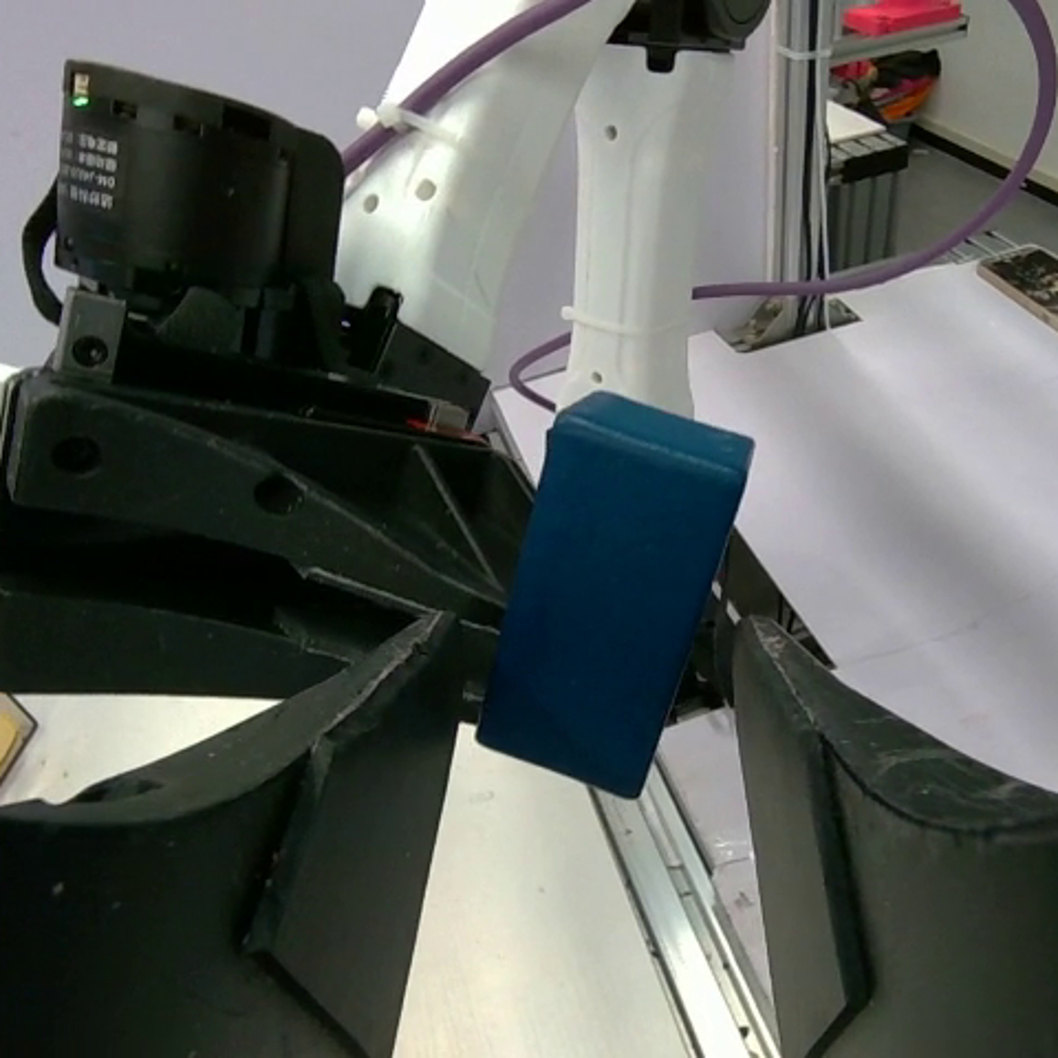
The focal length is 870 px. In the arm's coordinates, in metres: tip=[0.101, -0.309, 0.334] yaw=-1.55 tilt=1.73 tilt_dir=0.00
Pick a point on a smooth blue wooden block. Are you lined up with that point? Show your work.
Smooth blue wooden block: at (609, 591)
Where the gripper would land if lowered straight down: (593, 634)
Gap right in the picture ≈ 0.004 m
Gap up in the picture ≈ -0.004 m
Picture right, in the arm's axes = (cos(yaw), sin(yaw)) = (cos(-1.55), sin(-1.55)) = (0.021, -1.000)
Picture up, in the arm's axes = (-sin(yaw), cos(yaw)) = (1.000, 0.021)
Move = gap right × picture right + gap up × picture up = 0.004 × (0.021, -1.000) + (-0.004) × (1.000, 0.021) = (-0.004, -0.004) m
New position = tip + move = (0.101, -0.309) + (-0.004, -0.004) = (0.097, -0.313) m
Length of the move = √((-0.004)² + (-0.004)²) = 0.006 m
Lined up (within 0.02 m)? 0.006 < 0.02, so yes
